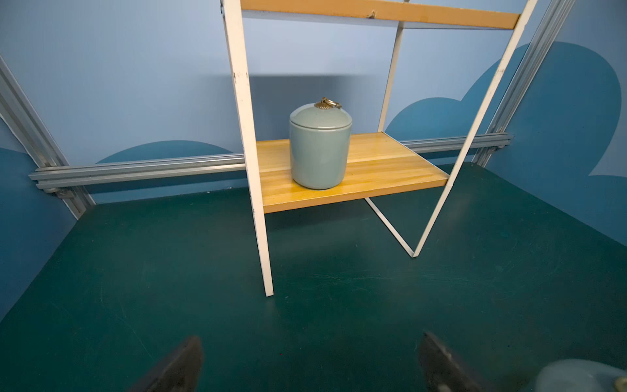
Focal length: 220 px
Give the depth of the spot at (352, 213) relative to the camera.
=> around 48.5 cm
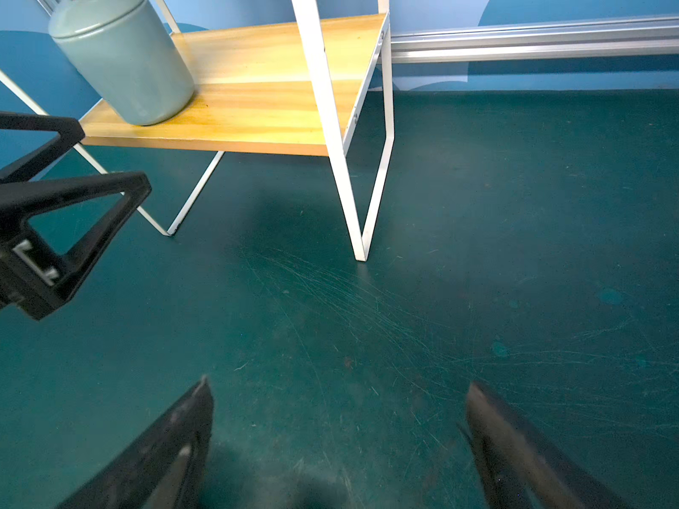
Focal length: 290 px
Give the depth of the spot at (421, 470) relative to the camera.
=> around 24.0 cm
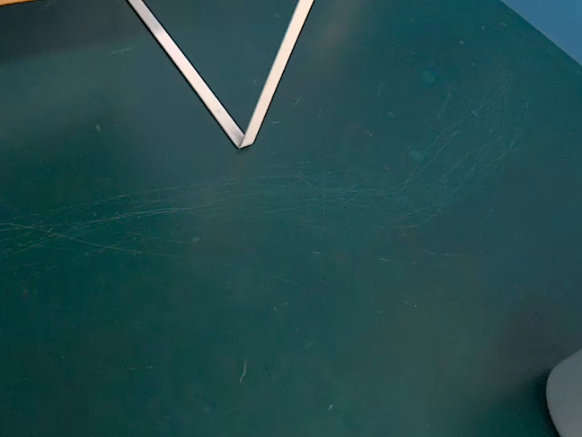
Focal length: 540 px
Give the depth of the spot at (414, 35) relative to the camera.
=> around 55.9 cm
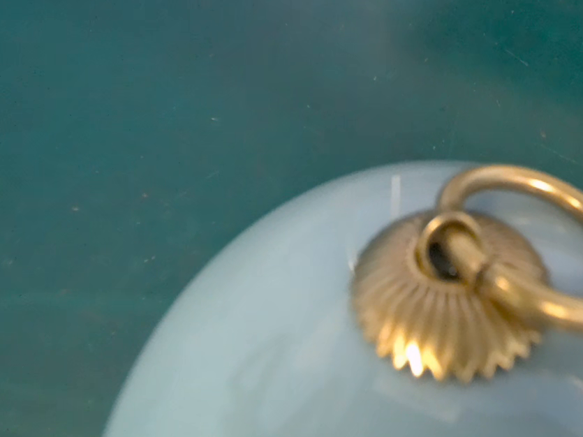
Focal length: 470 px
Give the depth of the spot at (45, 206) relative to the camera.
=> around 21.5 cm
